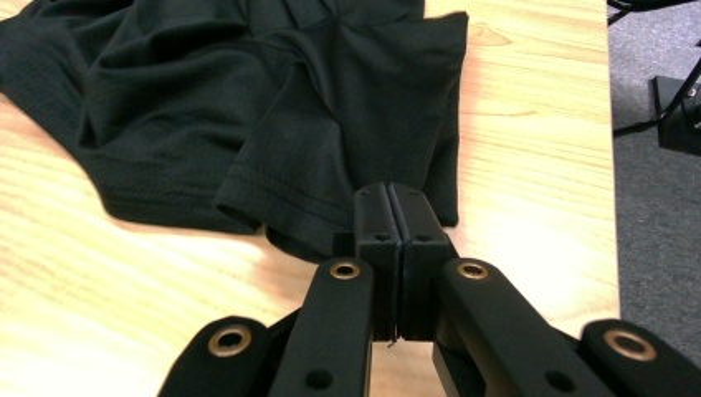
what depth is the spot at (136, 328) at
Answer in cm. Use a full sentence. The depth at the spot at (136, 328) is 15 cm.
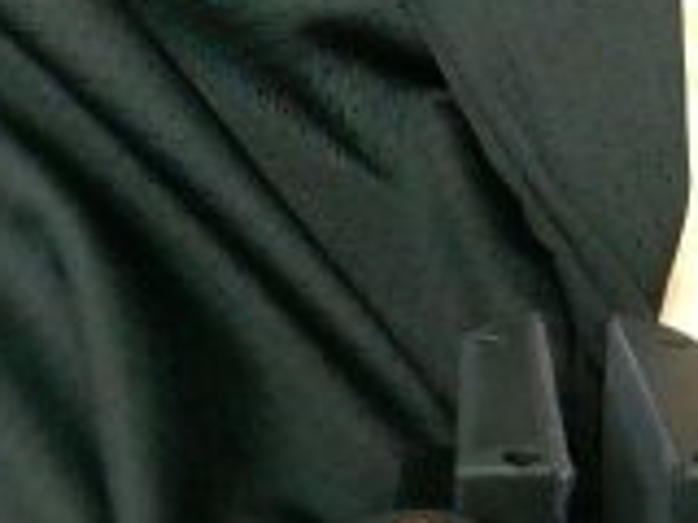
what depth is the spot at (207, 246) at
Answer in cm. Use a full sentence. The depth at the spot at (207, 246) is 12 cm.
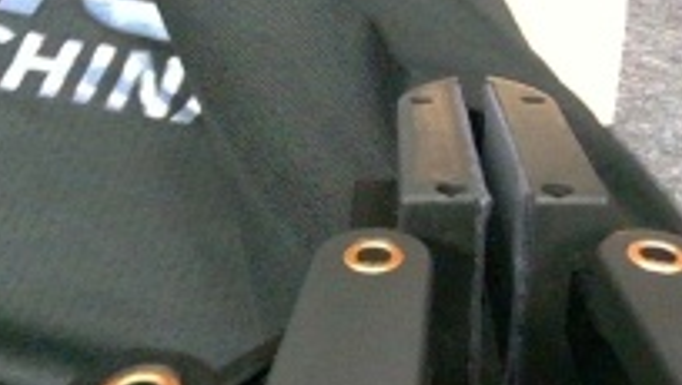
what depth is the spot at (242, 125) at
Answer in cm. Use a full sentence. The depth at the spot at (242, 125) is 17 cm.
